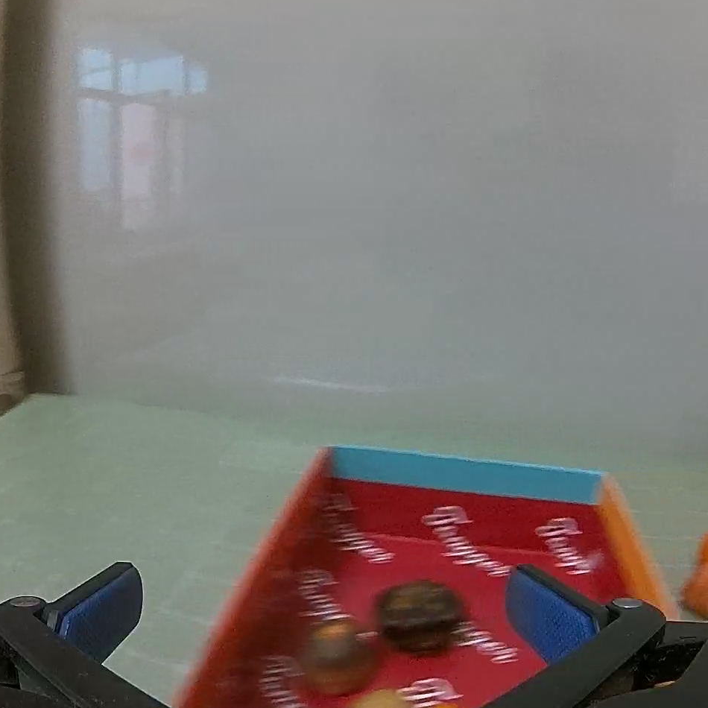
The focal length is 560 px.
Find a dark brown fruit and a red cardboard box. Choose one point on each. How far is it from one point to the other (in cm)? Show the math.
Dark brown fruit: at (420, 617), depth ≈ 23.3 cm
Red cardboard box: at (305, 516), depth ≈ 27.7 cm
Gap in the image plane ≈ 6.5 cm
Depth gap = 27.7 − 23.3 = 4.4 cm
Distance = √(gap in the image plane² + depth gap²) = √(6.5² + 4.4²) = 7.8 cm
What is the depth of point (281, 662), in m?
0.23
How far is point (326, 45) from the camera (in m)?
0.42
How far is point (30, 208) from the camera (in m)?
0.55
